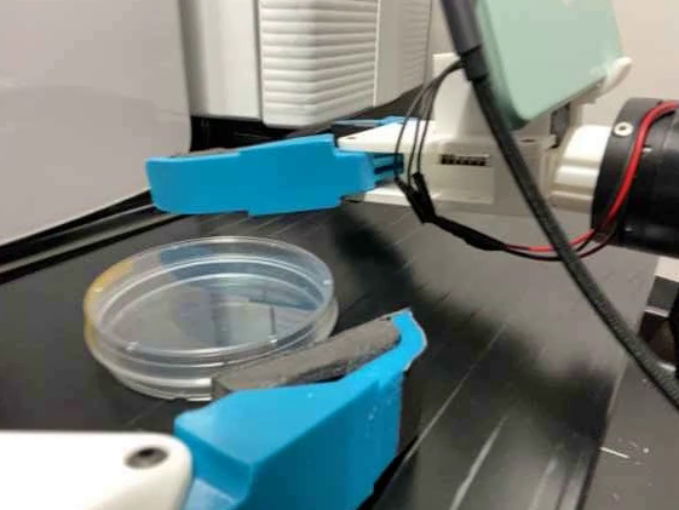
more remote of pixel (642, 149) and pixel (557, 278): Pixel (557, 278).
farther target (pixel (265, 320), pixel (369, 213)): Pixel (369, 213).
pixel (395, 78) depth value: 22.4 inches.
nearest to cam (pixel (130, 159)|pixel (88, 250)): Pixel (88, 250).
